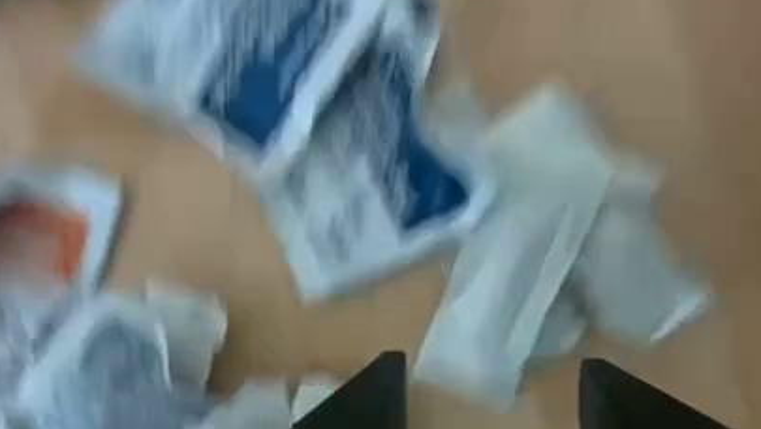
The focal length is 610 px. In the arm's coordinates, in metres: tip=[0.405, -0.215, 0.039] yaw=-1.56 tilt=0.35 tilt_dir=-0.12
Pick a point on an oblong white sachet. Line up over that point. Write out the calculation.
Oblong white sachet: pixel (508, 290)
Spot straight below the gripper: (489, 367)
Error right in the picture ≈ 0.004 m
Error up in the picture ≈ 0.016 m
Picture right, in the arm's axes = (cos(yaw), sin(yaw)) = (cos(-1.56), sin(-1.56)) = (0.011, -1.000)
Picture up, in the arm's axes = (-sin(yaw), cos(yaw)) = (1.000, 0.011)
Move = error right × picture right + error up × picture up = 0.004 × (0.011, -1.000) + 0.016 × (1.000, 0.011) = (0.016, -0.004) m
Goal = tip + move = (0.405, -0.215) + (0.016, -0.004) = (0.421, -0.219) m
Distance to move = √(0.016² + (-0.004)²) = 0.016 m
Already lined up (within 0.02 m)? 0.016 < 0.02, so yes
